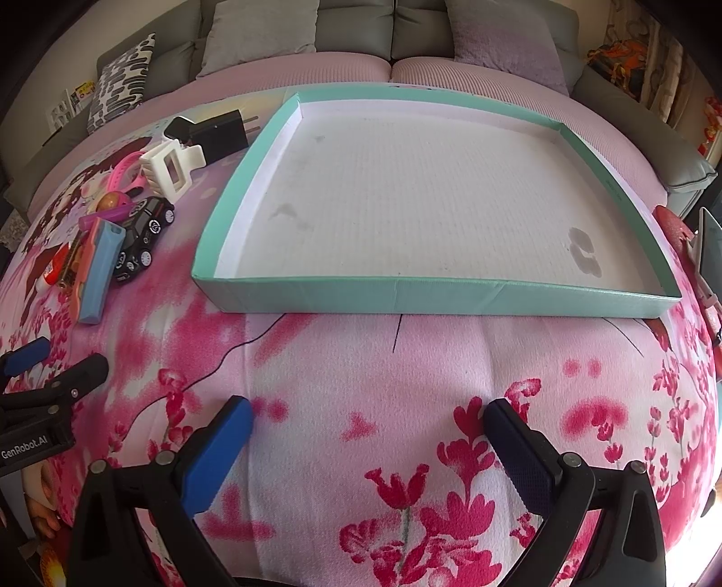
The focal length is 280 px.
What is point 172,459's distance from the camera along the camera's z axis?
6.1 centimetres

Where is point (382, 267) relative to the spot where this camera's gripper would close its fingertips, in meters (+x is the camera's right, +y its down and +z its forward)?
(0.007, -0.062, 0.006)

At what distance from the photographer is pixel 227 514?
0.080 meters

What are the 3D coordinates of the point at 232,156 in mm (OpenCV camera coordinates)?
(-124, -152, 203)

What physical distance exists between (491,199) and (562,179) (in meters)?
0.106

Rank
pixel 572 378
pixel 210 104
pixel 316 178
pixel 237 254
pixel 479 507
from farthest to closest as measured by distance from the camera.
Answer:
pixel 210 104
pixel 316 178
pixel 237 254
pixel 572 378
pixel 479 507

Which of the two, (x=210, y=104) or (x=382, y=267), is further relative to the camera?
(x=210, y=104)

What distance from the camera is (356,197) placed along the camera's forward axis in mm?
159

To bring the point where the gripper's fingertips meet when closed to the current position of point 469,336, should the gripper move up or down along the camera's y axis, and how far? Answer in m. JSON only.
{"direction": "up", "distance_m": 0.029}

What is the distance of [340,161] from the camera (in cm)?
17.9

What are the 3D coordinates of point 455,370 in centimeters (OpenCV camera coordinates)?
(3.8, 2.2, 11.2)

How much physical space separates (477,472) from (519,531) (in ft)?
0.119

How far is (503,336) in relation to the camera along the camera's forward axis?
0.388ft

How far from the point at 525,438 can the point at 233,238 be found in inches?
6.41

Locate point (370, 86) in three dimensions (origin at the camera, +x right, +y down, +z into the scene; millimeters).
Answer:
(4, -223, 198)

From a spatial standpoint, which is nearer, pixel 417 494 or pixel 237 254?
pixel 417 494

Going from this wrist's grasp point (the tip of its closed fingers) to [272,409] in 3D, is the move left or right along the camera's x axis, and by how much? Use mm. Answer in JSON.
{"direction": "left", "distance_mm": 39}

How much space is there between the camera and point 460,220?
0.489 feet

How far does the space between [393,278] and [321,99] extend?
23.4cm

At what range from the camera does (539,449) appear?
6.6 centimetres

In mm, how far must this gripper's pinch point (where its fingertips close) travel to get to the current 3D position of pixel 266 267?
83

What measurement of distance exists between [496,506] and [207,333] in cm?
15.0

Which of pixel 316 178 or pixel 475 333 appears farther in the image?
pixel 316 178

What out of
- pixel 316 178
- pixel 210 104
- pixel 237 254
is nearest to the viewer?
pixel 237 254

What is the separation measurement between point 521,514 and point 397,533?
5.3 centimetres

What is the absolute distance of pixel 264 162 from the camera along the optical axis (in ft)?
0.542

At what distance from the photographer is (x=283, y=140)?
0.193 metres
